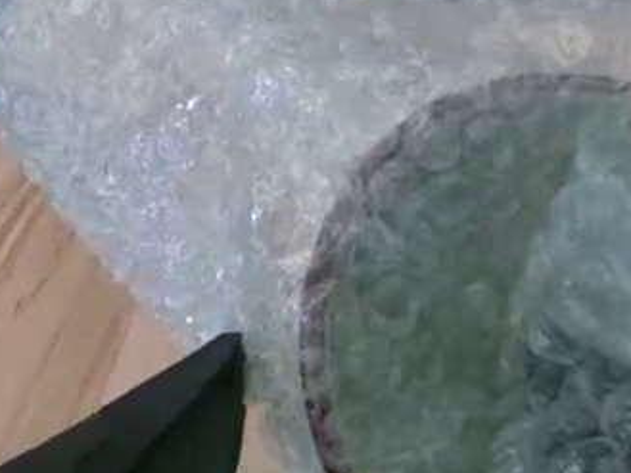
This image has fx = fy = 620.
Which of these two is further from the camera: pixel (96,454), pixel (66,278)?

pixel (66,278)

delta depth pixel (62,272) vs pixel (217,382)? [centimeters] Number only.

11.9

Tell me the distance from the viewpoint to pixel (52,246). [centimeters] Number only.

20.7

Estimate the camera's range to pixel (52,316). [centimeters] Number only.

19.6

What's the depth to pixel (112,395)? [centimeters] Number only.

18.5

Based on this photo, what's the distance between pixel (112,395) and pixel (52,316)? [centimeters] Number only.

3.2

Please compute the straight-line distance between pixel (62,272) and pixel (96,454). [centimeters] Number only.

15.1

